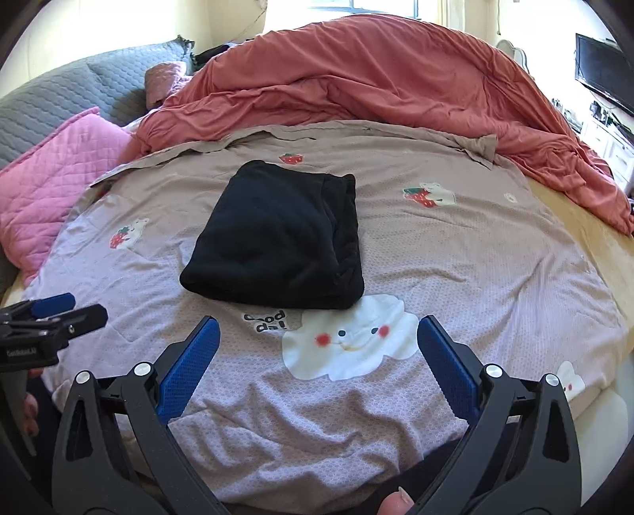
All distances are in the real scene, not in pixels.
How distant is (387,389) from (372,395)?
0.61 inches

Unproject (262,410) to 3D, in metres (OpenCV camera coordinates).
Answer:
(-0.047, 0.137, 0.174)

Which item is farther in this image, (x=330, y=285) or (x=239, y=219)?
(x=239, y=219)

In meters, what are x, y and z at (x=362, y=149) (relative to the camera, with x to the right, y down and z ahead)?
(0.109, -0.245, 0.537)

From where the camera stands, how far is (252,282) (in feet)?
0.785

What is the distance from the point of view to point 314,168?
476 millimetres

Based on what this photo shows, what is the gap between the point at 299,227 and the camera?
26.9 centimetres

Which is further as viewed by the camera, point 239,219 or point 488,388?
point 239,219

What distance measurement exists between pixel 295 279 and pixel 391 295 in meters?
0.108

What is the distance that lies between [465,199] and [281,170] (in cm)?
32.3

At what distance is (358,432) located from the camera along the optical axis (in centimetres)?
16.1

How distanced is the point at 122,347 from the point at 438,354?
0.324 metres

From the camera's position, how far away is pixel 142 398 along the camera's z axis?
0.048m

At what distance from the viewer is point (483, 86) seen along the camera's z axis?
56.1 cm

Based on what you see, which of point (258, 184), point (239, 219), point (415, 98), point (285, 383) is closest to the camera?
point (285, 383)

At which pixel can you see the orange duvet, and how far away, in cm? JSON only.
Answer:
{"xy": [376, 75], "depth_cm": 57.2}

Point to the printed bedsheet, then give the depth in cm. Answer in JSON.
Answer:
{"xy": [455, 253], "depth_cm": 29.8}

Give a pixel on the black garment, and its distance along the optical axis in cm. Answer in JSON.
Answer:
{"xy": [277, 237], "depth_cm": 26.2}

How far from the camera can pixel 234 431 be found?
0.162 m

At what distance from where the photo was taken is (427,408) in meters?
0.162
